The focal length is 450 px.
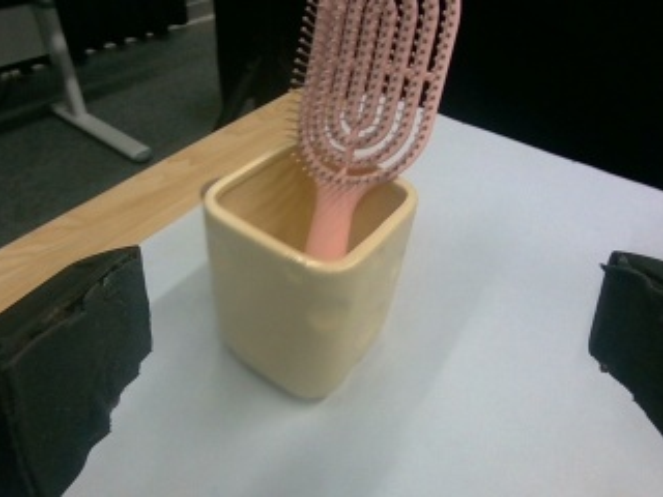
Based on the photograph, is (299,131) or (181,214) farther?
(181,214)

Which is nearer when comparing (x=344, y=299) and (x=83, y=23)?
(x=344, y=299)

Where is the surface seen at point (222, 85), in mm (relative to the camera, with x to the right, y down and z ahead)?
(-372, -556, 1531)

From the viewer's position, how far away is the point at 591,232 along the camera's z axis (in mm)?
392

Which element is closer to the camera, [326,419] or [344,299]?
[344,299]

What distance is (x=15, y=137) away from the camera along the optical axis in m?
1.512

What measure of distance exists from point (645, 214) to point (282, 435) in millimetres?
388

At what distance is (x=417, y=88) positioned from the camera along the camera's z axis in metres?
0.207

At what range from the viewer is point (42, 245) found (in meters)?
0.349

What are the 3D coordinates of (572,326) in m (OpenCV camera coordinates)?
(0.168, 0.054, 0.314)

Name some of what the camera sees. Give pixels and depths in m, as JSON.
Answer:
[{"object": "cup", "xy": [307, 301], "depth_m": 0.190}]

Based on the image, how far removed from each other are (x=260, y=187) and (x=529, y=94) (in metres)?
0.509

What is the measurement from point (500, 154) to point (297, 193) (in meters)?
0.295

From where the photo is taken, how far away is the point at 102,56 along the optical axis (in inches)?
78.48

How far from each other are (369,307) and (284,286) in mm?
53

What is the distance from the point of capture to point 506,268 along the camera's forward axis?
0.350m

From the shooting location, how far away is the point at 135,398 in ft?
0.807

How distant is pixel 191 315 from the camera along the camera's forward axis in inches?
11.41
